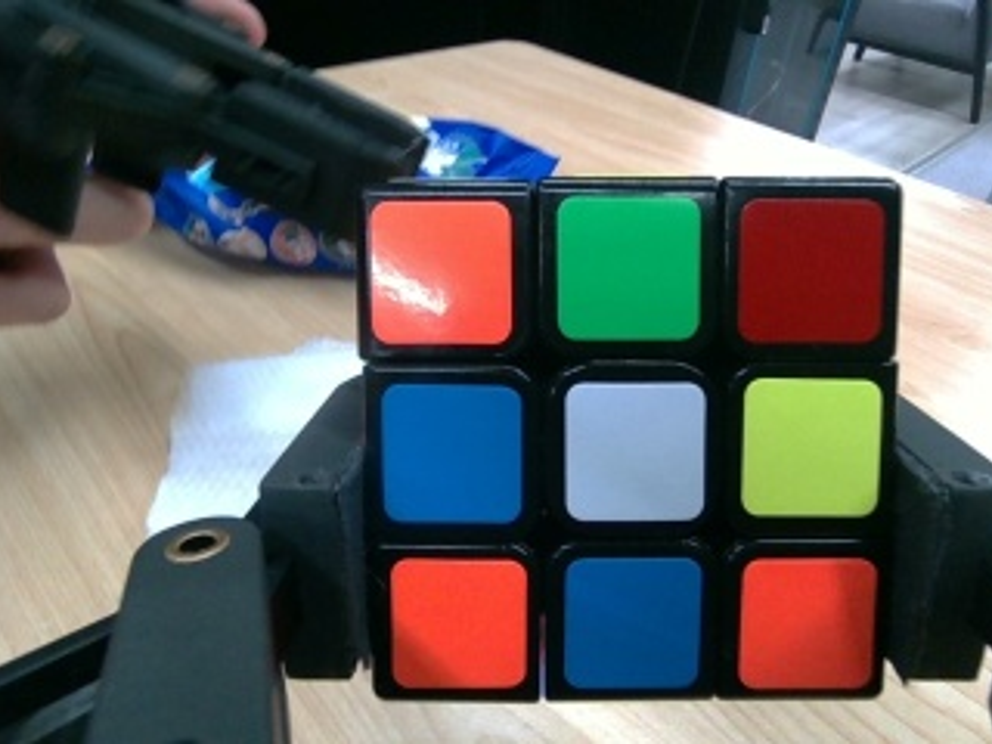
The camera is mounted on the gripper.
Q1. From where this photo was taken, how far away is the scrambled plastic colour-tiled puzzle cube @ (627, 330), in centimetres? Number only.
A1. 7.5

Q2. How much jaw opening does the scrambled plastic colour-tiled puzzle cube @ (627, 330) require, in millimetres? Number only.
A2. 59

